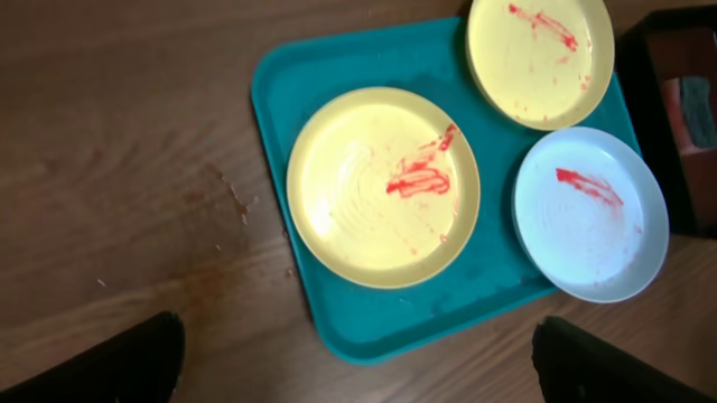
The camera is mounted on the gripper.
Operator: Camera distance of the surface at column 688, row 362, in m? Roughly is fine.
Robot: I'd say 0.43 m.
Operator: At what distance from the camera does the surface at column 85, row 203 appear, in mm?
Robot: Maybe 296 mm.
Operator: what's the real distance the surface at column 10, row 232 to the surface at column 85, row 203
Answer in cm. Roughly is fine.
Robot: Around 5 cm.
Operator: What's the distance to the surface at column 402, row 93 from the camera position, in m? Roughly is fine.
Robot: The camera is 0.35 m from the surface at column 402, row 93.
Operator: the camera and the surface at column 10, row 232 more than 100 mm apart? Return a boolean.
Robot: true
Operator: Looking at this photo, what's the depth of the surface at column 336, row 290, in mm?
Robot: The camera is 336 mm from the surface at column 336, row 290.
